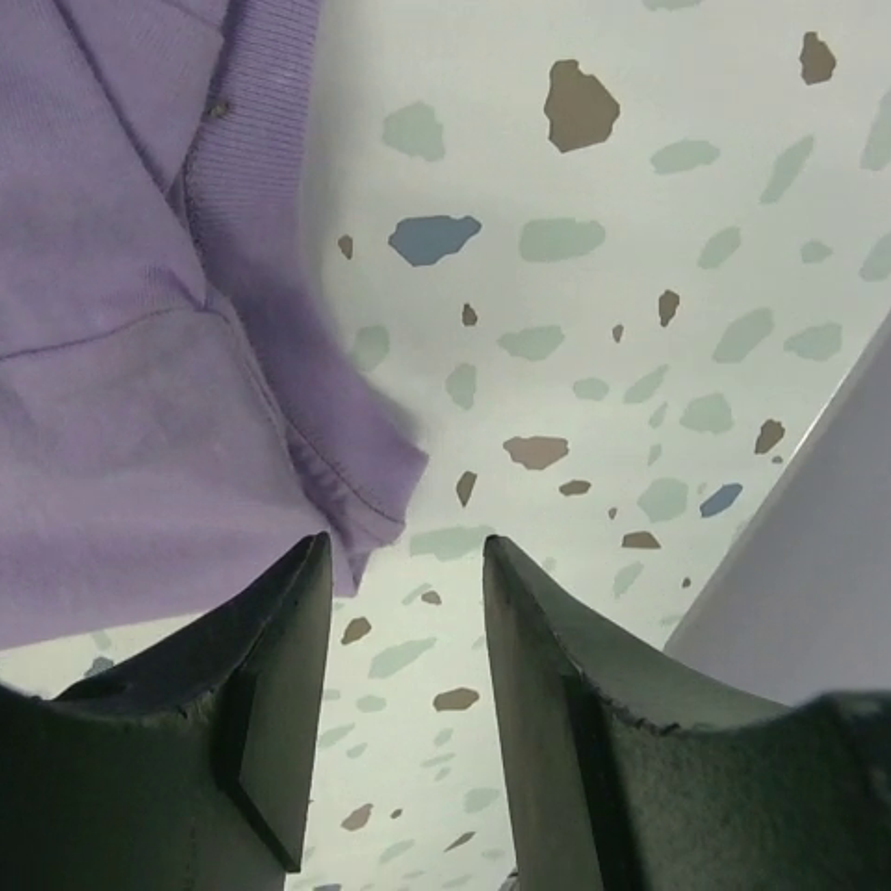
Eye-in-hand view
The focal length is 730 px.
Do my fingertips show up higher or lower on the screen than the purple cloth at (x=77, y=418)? lower
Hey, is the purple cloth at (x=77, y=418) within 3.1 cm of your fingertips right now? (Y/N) N
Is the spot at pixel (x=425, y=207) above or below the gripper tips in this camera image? above
